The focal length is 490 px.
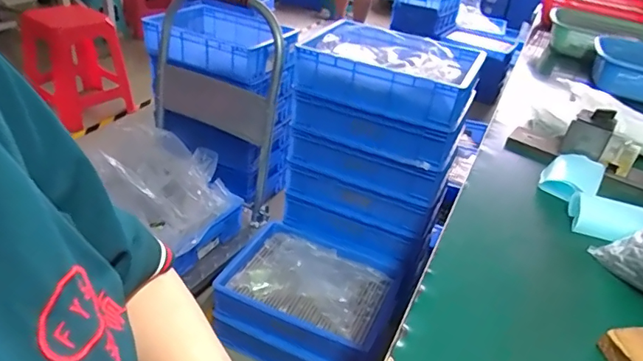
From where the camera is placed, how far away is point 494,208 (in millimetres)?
619

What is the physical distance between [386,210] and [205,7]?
0.949 metres

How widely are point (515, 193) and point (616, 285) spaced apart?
173 millimetres

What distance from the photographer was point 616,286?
1.695 feet

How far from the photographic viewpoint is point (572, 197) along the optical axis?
0.607m

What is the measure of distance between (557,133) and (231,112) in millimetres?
864

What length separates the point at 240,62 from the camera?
138.6cm

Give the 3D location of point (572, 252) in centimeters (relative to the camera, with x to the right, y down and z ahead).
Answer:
(29.2, 8.4, 56.6)

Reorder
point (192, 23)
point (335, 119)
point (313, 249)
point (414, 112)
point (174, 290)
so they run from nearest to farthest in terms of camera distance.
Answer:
point (174, 290)
point (414, 112)
point (335, 119)
point (313, 249)
point (192, 23)

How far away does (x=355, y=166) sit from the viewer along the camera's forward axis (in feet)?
4.008

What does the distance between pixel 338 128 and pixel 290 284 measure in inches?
15.91

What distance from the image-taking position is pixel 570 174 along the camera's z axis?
696 millimetres

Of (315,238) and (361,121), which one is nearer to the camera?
(361,121)

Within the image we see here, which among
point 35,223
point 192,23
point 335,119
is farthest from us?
point 192,23

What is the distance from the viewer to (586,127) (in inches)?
27.18

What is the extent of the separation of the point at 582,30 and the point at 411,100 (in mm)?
453

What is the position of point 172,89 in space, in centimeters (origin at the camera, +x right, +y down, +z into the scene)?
(-44.0, -26.8, 143.1)

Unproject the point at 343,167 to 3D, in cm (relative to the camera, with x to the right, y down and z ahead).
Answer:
(5.6, -3.3, 124.0)

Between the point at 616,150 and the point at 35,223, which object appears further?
the point at 616,150

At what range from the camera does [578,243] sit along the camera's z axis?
1.892 feet

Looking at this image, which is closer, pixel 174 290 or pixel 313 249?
pixel 174 290

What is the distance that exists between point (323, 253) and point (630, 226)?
0.819 meters

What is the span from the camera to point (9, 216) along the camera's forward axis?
0.200 meters
